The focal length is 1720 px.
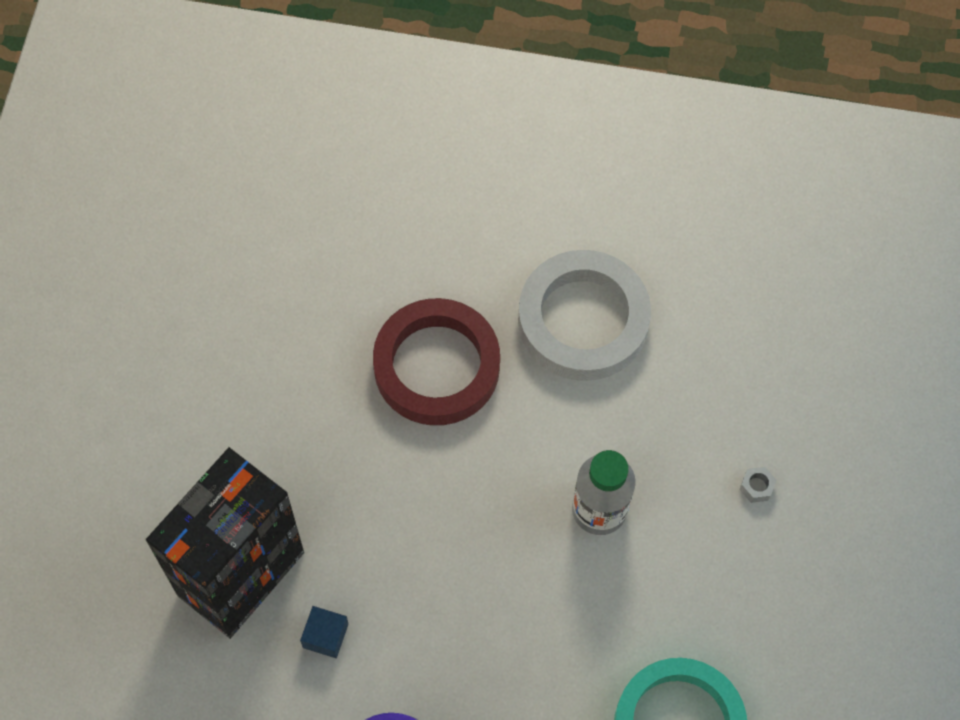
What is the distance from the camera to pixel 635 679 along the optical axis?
53.40 inches

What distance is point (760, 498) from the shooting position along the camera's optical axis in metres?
1.432

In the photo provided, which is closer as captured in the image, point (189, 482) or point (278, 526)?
point (278, 526)

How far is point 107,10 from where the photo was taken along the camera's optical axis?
1.624 m

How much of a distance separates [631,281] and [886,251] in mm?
237

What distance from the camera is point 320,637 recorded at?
4.478 ft

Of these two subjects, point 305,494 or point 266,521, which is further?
point 305,494

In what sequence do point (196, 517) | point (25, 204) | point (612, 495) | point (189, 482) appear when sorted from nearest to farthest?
point (196, 517), point (612, 495), point (189, 482), point (25, 204)

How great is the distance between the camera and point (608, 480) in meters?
1.340

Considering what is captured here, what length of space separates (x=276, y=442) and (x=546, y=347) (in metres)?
0.243

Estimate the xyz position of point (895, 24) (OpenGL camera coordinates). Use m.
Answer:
(0.592, 0.478, -2.451)

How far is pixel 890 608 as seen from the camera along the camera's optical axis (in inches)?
55.36

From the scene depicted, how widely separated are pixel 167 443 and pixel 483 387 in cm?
27.1

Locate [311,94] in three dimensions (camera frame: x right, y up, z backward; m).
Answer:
(-0.156, 0.246, -1.591)

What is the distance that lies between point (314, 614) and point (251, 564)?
3.48 inches

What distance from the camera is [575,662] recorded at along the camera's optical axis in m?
1.385

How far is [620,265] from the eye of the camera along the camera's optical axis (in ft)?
4.917
